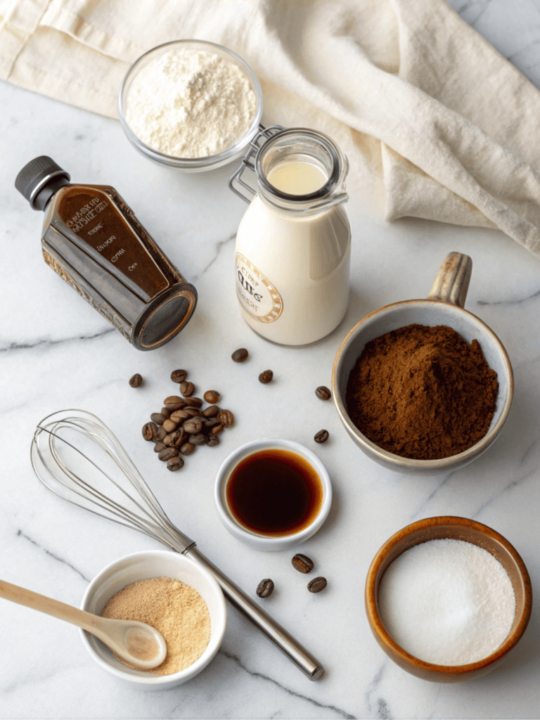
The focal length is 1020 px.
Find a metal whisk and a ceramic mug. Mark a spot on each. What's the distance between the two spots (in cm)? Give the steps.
Metal whisk: pixel (131, 505), depth ≈ 66.6 cm
Ceramic mug: pixel (427, 316), depth ≈ 64.0 cm
Gap across the image ≈ 22.5 cm
Depth gap = 66.6 − 64.0 = 2.6 cm
Distance = √(gap across the image² + depth gap²) = √(22.5² + 2.6²) = 22.6 cm
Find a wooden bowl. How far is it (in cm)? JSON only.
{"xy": [451, 533], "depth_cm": 61.5}
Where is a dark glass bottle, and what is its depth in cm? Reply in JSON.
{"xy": [107, 255], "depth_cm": 67.0}
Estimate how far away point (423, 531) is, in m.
0.608
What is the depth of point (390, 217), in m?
0.711
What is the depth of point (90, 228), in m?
0.673
